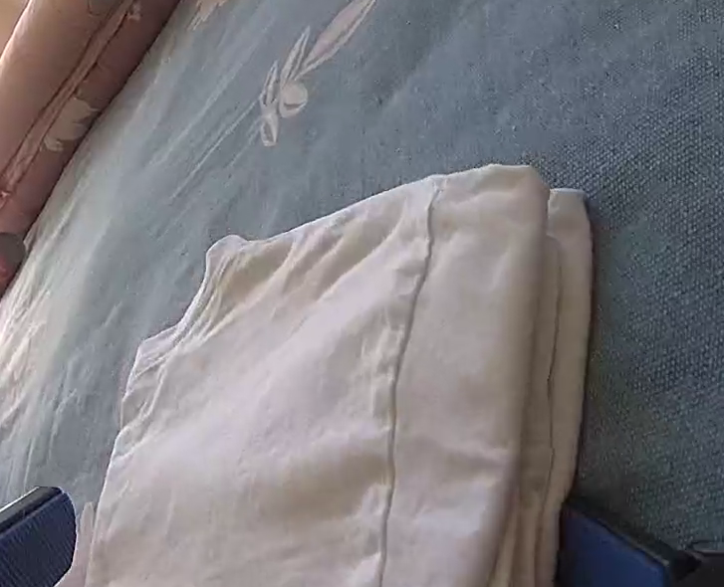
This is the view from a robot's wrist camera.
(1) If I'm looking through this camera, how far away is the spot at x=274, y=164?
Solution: 0.372 m
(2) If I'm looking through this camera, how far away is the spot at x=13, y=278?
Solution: 1.163 m
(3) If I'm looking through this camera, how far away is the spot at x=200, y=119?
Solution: 0.527 m
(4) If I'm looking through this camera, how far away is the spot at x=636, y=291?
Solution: 0.158 m
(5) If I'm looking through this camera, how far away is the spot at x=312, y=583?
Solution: 0.167 m
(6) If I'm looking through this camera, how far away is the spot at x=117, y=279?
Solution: 0.546 m
